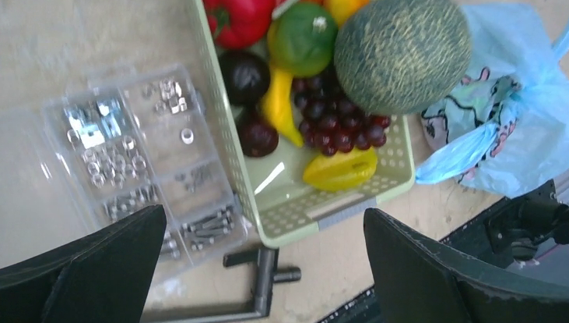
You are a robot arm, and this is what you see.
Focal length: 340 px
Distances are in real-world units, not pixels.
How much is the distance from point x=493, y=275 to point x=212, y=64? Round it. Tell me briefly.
That's roughly 28 centimetres.
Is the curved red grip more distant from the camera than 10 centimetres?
I can't see the curved red grip here.
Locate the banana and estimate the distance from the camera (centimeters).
x=279, y=97, 38 centimetres
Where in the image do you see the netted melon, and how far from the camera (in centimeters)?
x=402, y=49, 26 centimetres
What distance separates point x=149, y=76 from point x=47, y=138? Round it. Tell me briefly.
About 11 centimetres.
